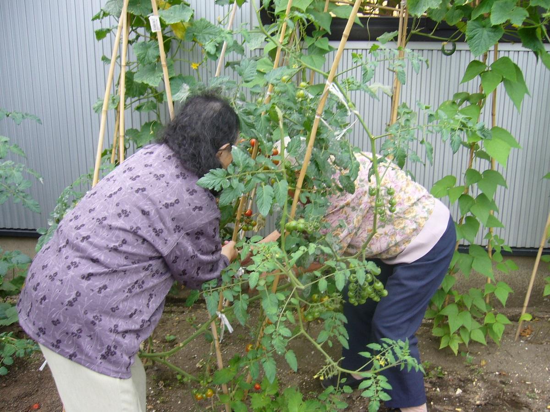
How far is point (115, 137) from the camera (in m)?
2.336
